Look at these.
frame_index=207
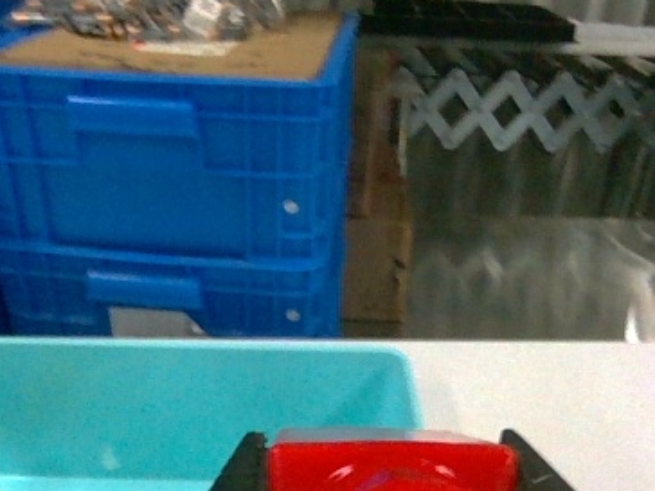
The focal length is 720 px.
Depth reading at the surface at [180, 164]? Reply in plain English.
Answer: The range from the camera to the surface at [180, 164] is 611 millimeters.
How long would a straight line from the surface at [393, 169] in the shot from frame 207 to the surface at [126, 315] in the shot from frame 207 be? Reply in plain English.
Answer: In the real scene, the surface at [393, 169] in the shot from frame 207 and the surface at [126, 315] in the shot from frame 207 are separated by 657 millimeters, point to point.
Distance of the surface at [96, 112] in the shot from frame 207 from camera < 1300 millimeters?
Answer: yes
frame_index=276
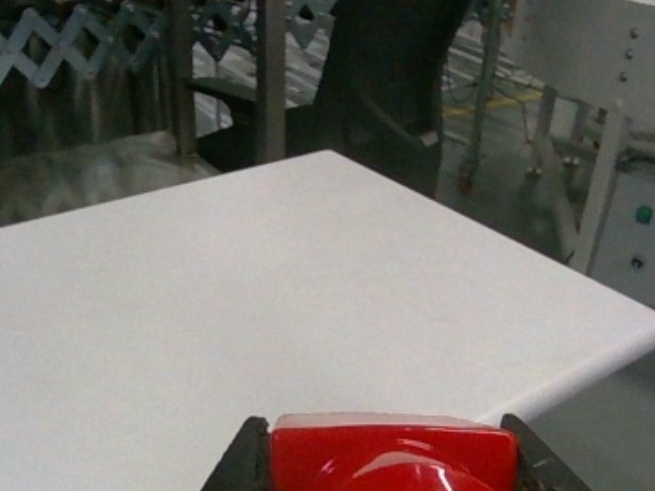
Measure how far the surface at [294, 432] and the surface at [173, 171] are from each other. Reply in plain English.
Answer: The actual distance between the surface at [294, 432] and the surface at [173, 171] is close to 1543 millimeters.
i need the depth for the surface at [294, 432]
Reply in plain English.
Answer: The distance from the camera to the surface at [294, 432] is 90 millimeters.
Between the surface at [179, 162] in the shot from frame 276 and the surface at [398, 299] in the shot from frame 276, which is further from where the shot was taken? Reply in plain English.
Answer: Between the surface at [398, 299] in the shot from frame 276 and the surface at [179, 162] in the shot from frame 276, the greater distance from the camera belongs to the surface at [179, 162] in the shot from frame 276.
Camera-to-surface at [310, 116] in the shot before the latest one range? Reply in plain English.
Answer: The distance from the camera to the surface at [310, 116] in the shot before the latest one is 591 millimeters.
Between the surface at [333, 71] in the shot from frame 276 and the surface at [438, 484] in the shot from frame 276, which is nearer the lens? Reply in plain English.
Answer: When the surface at [438, 484] in the shot from frame 276 and the surface at [333, 71] in the shot from frame 276 are compared by distance to the camera, the closer is the surface at [438, 484] in the shot from frame 276.
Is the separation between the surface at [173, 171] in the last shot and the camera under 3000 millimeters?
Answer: yes
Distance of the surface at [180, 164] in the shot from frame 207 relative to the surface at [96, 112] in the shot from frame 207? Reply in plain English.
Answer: The Euclidean distance from the surface at [96, 112] in the shot from frame 207 to the surface at [180, 164] in the shot from frame 207 measures 78 millimeters.
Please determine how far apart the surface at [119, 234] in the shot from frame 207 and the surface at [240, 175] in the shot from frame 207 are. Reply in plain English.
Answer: The 3D distance between the surface at [119, 234] in the shot from frame 207 and the surface at [240, 175] in the shot from frame 207 comes to 127 millimeters.
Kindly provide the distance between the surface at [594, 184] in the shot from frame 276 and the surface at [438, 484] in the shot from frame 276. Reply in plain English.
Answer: The surface at [594, 184] in the shot from frame 276 and the surface at [438, 484] in the shot from frame 276 are 1768 millimeters apart.
